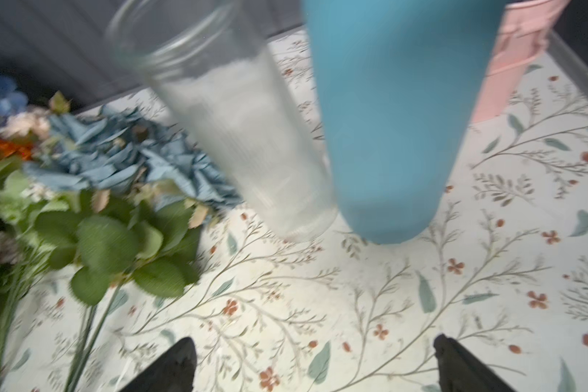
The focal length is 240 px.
pointing at the blue vase: required horizontal and vertical move
Give it in centimetres.
=> 2.6 cm to the right / 9.6 cm up
Distance from the jaw tips to the blue vase along the approach axis? Give it in centimetres.
=> 3.2 cm
